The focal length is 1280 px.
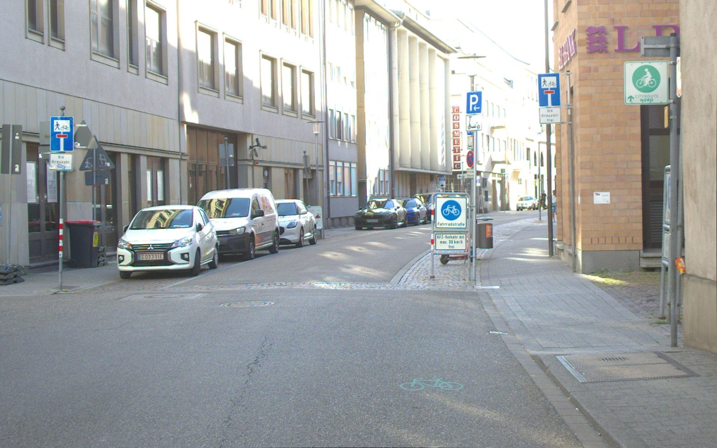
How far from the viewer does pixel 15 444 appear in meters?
8.26

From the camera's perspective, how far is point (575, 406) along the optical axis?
9.46 m

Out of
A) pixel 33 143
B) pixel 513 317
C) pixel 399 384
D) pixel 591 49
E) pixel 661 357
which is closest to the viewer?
pixel 399 384

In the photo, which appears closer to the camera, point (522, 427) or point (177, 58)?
point (522, 427)

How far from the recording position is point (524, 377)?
1091cm

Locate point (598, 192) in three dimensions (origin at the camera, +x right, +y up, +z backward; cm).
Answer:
(447, 49, -2361)

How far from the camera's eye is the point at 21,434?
8617 mm

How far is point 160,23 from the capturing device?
120 feet

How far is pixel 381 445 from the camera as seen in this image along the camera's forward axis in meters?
7.99

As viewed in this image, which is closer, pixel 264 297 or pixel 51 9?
pixel 264 297

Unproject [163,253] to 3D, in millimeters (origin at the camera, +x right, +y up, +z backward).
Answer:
(-3898, -682, -25817)

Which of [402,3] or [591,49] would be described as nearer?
[591,49]

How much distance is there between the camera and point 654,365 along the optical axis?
36.0 ft

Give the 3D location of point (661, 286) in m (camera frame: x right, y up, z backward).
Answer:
(4.94, -1.07, -20.69)

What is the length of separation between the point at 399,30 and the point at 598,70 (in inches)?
2041

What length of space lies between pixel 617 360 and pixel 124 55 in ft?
77.9

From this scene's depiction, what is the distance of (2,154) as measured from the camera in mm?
24572

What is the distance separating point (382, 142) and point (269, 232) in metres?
37.2

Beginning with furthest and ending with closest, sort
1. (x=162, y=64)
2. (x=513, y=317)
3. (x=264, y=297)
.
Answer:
(x=162, y=64), (x=264, y=297), (x=513, y=317)

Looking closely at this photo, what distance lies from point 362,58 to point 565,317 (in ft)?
161

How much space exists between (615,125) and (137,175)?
14.5 metres

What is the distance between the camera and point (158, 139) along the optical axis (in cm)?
3567

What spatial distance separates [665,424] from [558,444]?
862 mm
